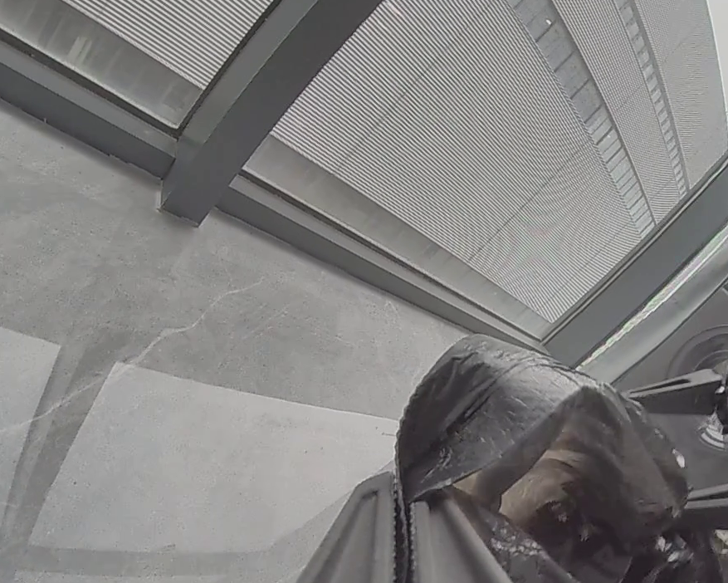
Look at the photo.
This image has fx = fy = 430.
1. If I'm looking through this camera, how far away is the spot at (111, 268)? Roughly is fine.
Around 43 centimetres.
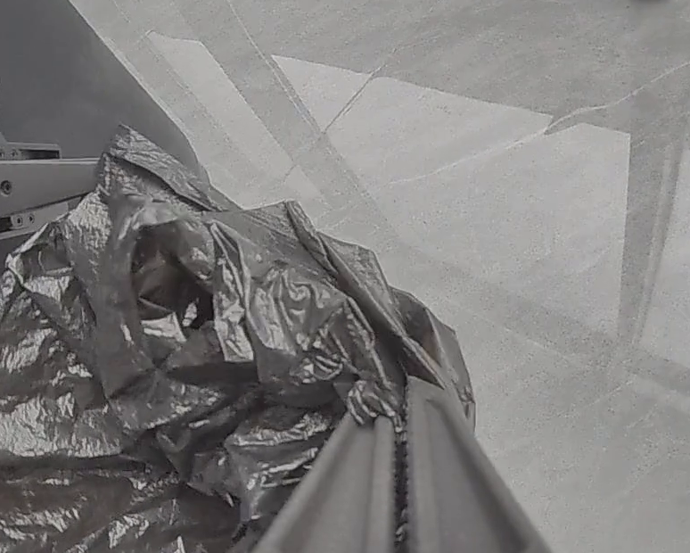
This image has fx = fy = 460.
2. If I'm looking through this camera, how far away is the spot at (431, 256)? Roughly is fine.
Around 41 centimetres.
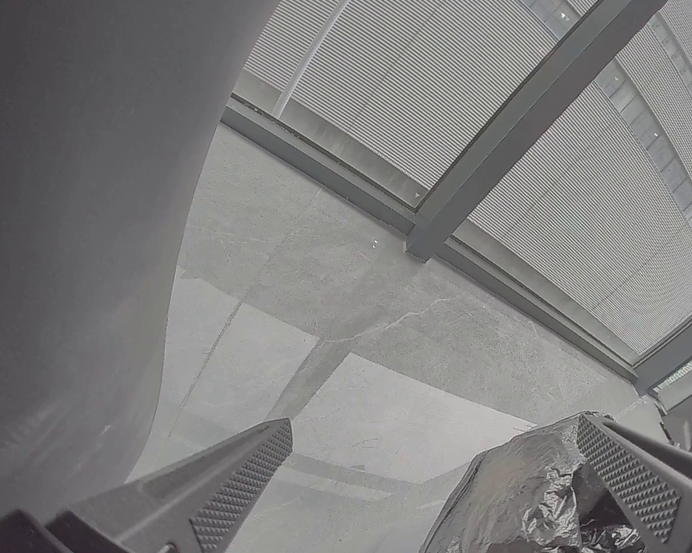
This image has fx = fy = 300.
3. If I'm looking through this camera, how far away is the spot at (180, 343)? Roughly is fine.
Around 34 centimetres.
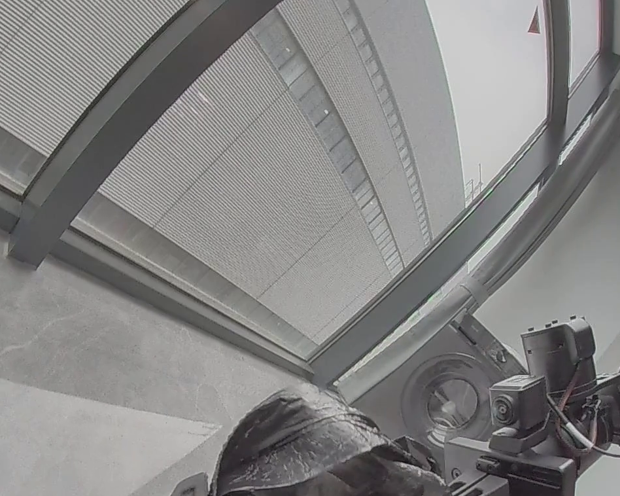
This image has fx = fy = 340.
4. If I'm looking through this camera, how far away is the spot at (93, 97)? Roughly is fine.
Around 54 centimetres.
